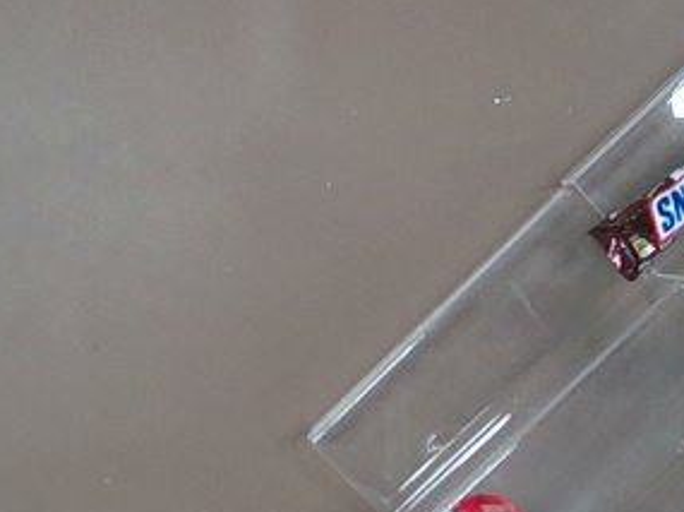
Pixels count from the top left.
Input: What's the 3D distance the point at x=502, y=282 to the point at x=378, y=99?
Output: Approx. 13.8 centimeters.
Input: From this vantage point, how far off is the point at x=157, y=143?
Output: Approx. 61.4 centimeters.
Input: In three-dimensional space, how far apart are the point at x=586, y=395 and the point at x=601, y=195?
Output: Approx. 12.6 centimeters.
Input: Compute the depth of the point at x=502, y=282 in camera coordinates.
Output: Approx. 60.2 centimeters.
Input: Estimate depth: the point at x=601, y=195.
Output: Approx. 60.0 centimeters.
Input: i need the depth for the point at x=378, y=99
Output: Approx. 60.9 centimeters.
